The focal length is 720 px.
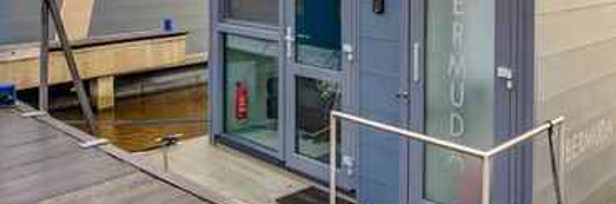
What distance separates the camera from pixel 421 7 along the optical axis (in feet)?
14.6

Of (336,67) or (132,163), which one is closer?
(132,163)

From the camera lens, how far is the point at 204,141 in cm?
692

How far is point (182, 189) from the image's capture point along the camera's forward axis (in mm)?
3699

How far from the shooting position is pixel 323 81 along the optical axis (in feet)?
17.7

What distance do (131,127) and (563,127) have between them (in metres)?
8.10

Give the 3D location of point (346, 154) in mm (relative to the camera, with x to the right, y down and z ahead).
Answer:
(284, 382, 5263)

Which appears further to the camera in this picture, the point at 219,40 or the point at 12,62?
the point at 12,62

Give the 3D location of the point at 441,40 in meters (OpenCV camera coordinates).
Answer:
(0.83, -0.38, 4.43)

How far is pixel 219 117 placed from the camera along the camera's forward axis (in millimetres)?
6622

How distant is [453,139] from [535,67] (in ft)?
2.55

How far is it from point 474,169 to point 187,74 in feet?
32.0

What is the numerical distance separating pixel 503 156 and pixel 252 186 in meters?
2.19

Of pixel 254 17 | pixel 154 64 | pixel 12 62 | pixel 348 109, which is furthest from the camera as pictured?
pixel 154 64

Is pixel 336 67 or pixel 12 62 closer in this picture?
pixel 336 67

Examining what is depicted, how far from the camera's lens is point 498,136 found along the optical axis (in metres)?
4.13

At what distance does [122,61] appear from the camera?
12.4 meters

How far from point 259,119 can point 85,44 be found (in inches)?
257

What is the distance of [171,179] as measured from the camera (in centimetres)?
385

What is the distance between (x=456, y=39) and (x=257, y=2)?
2.23 metres

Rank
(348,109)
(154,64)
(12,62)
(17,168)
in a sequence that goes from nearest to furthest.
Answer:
1. (17,168)
2. (348,109)
3. (12,62)
4. (154,64)

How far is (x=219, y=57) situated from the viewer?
652 centimetres

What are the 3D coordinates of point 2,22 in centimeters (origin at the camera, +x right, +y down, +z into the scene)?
(-466, -123, 1139)
